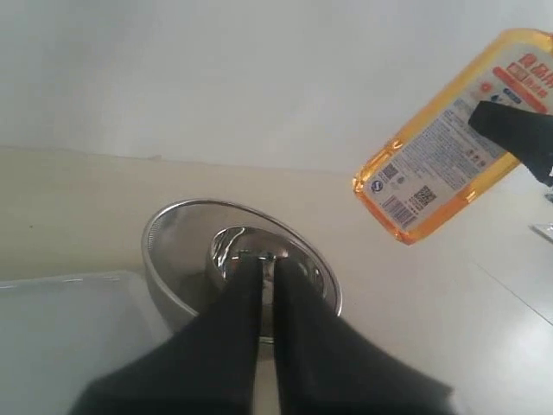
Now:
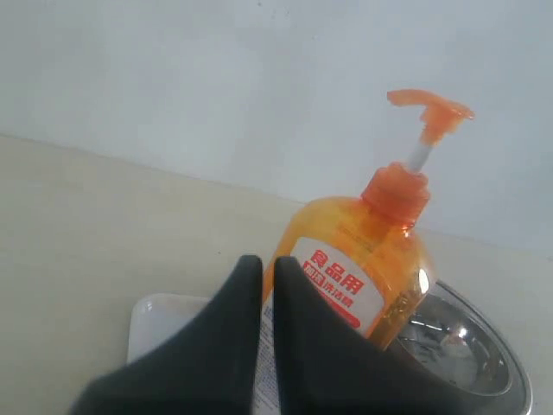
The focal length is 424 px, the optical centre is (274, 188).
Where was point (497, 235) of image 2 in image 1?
[323, 162]
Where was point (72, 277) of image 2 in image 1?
out of view
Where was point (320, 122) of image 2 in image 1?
[133, 68]
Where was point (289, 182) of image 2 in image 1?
[112, 137]
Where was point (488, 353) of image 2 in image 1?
[306, 269]
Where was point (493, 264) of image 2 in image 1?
[321, 188]
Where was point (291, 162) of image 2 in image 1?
[109, 114]
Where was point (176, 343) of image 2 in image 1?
on the gripper
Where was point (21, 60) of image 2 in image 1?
out of view
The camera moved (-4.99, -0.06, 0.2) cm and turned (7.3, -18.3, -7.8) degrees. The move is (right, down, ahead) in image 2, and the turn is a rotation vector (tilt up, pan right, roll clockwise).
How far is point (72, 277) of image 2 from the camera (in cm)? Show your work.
Same point in image 1: out of view, so can't triangulate
Estimated depth ≈ 42.7 cm
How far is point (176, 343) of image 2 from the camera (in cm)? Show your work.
Same point in image 1: it moves with the camera, so can't triangulate
Estimated depth ≈ 7.1 cm
